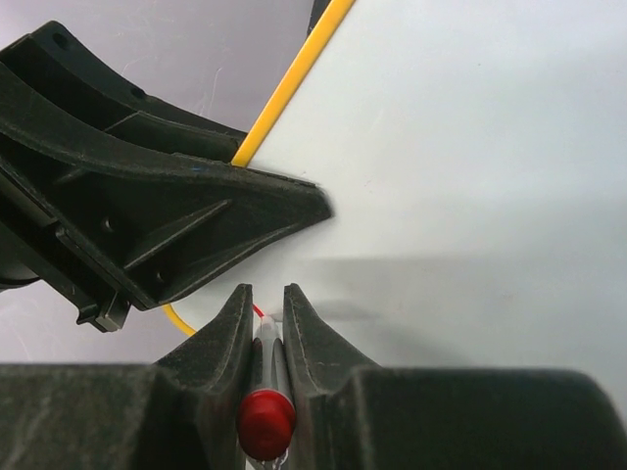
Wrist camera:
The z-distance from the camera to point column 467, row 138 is 5.4in.
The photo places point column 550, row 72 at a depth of 4.9in.
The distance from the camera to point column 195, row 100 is 23.8in.
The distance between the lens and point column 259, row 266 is 7.3in.
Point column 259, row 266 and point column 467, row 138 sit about 3.8in from each other.
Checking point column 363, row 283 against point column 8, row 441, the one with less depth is point column 8, row 441.
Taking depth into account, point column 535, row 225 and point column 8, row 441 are 6.1in apart.
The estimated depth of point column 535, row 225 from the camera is 5.8in.
